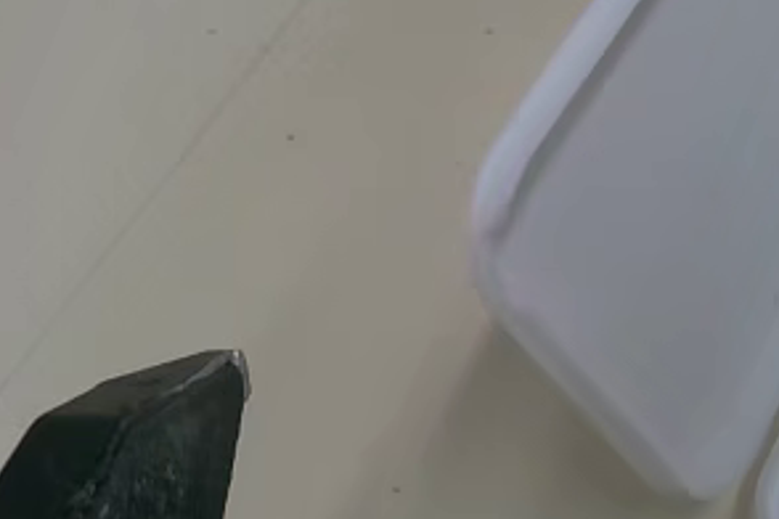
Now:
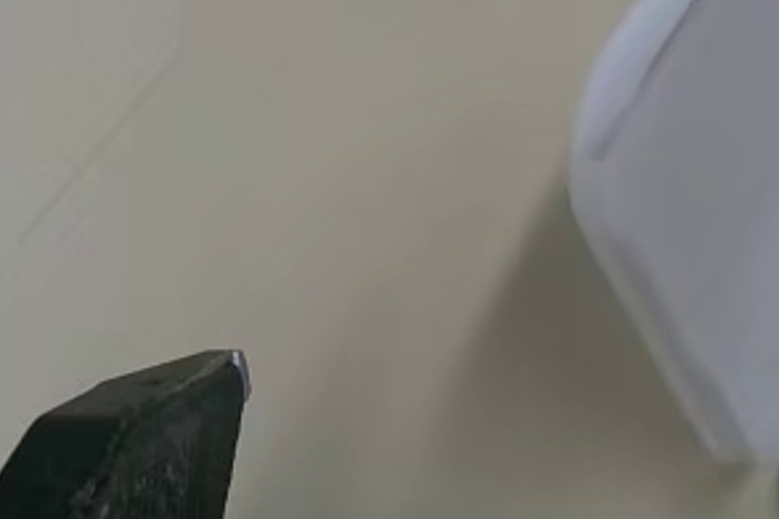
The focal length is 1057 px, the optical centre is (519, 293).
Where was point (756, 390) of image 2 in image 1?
[697, 431]
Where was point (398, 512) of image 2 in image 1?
out of view
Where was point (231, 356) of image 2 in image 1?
on the gripper
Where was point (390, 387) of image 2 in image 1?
[379, 436]
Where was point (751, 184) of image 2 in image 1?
[659, 245]
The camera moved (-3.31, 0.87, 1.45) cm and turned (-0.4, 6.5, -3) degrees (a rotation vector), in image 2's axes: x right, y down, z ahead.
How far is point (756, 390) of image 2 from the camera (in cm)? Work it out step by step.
Match in image 1: (697, 431)
Lens distortion: small
Without the rotation = (697, 431) rotated by (0.4, -6.5, 3) degrees = (568, 428)
Parallax in x = 568 − 756 = -188 px
Pixels from centre = 568 − 519 = 49 px
Depth = (focal length × move right − pixels from centre × move ahead) ÷ parallax = (1057 × (-3.31) − 49 × 1.45) ÷ (-188) = (-3498.67 − 71.05) ÷ (-188) = -3569.72 ÷ (-188) = 19.0 cm
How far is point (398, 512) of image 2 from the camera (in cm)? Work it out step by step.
Match in image 1: out of view, so can't triangulate
Estimated depth ≈ 20.3 cm
